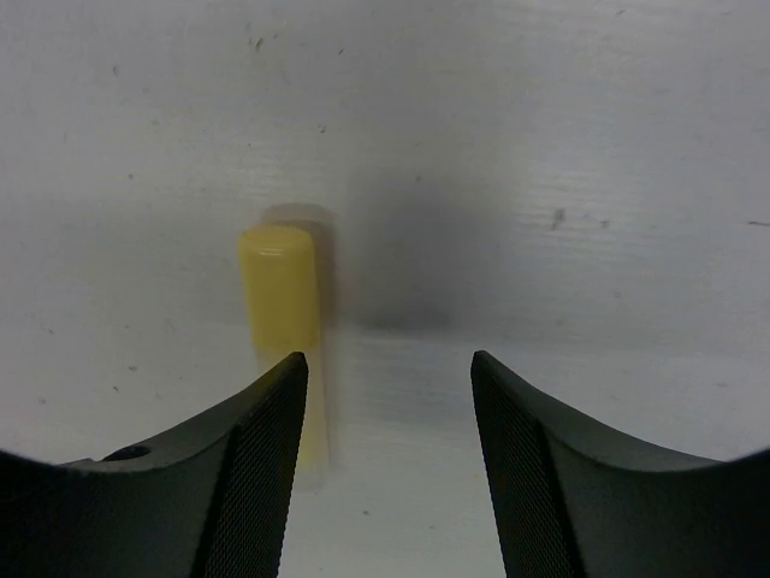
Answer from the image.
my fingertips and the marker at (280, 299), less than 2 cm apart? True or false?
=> false
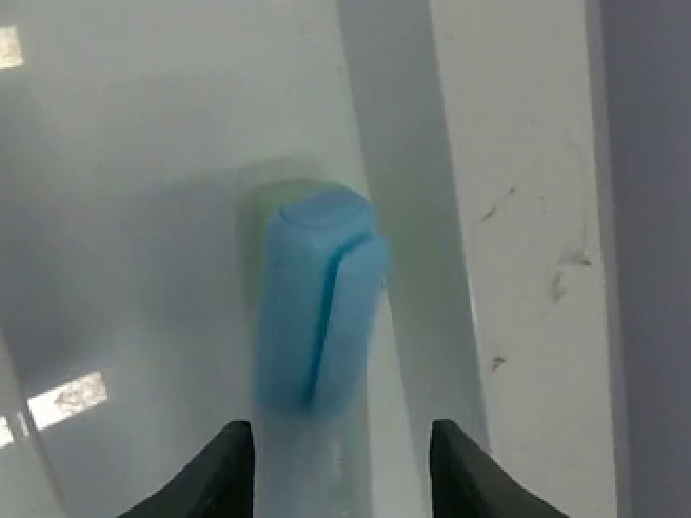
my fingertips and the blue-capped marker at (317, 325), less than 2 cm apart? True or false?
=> false
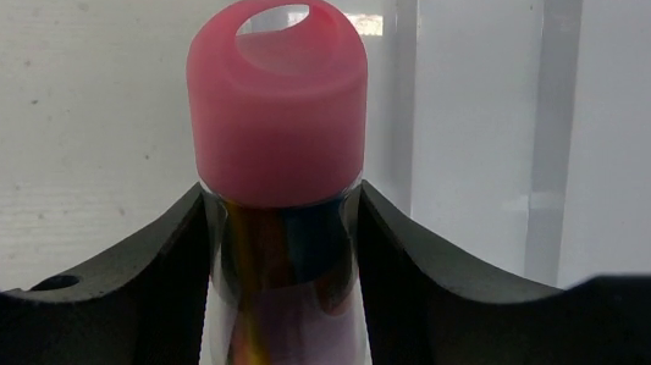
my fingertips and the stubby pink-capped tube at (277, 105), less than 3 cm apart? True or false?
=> false
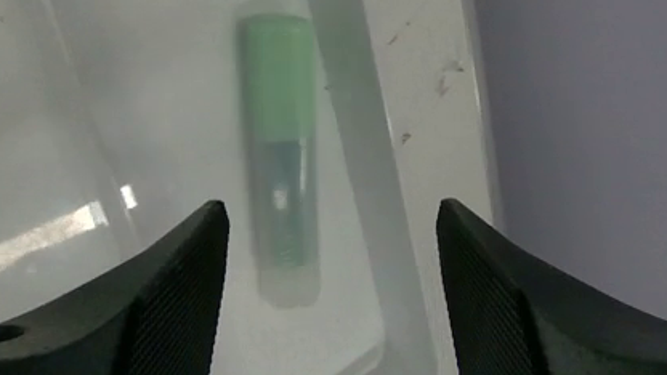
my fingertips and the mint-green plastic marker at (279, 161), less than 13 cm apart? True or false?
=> true
